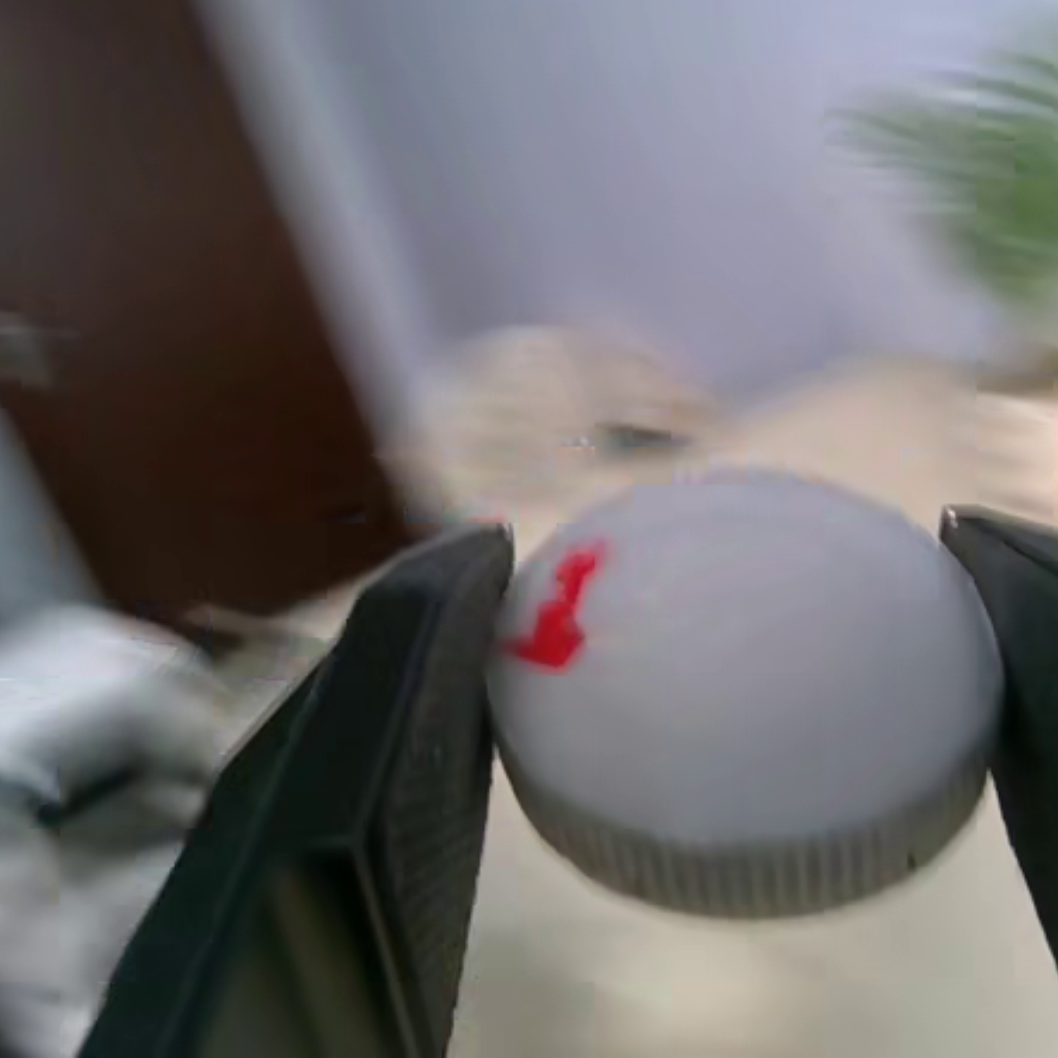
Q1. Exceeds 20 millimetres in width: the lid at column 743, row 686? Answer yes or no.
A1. yes

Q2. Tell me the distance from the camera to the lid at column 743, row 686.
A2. 81 millimetres

